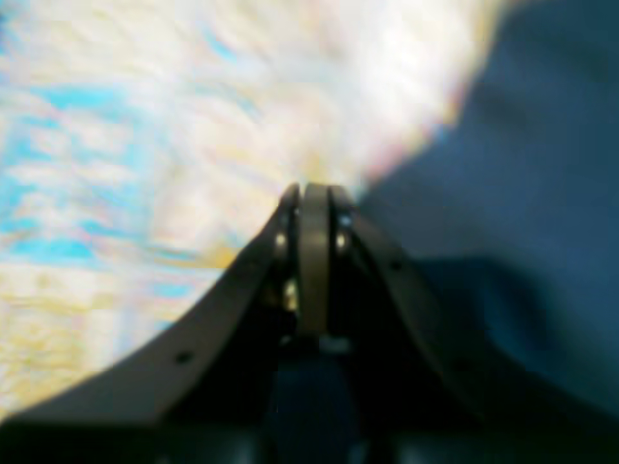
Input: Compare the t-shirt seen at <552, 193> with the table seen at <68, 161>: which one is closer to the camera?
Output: The t-shirt is nearer the lens.
